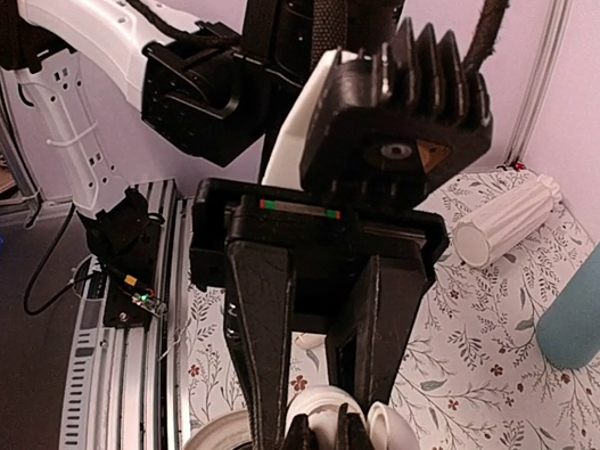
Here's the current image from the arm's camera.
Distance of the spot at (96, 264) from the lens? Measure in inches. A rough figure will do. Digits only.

22

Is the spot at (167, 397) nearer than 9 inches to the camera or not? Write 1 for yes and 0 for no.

0

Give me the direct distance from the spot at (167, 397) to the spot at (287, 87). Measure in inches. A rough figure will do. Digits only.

15

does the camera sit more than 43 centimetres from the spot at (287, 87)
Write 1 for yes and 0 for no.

0

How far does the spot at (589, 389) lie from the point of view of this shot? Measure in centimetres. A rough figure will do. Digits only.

38

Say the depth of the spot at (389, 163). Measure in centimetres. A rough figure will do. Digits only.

9

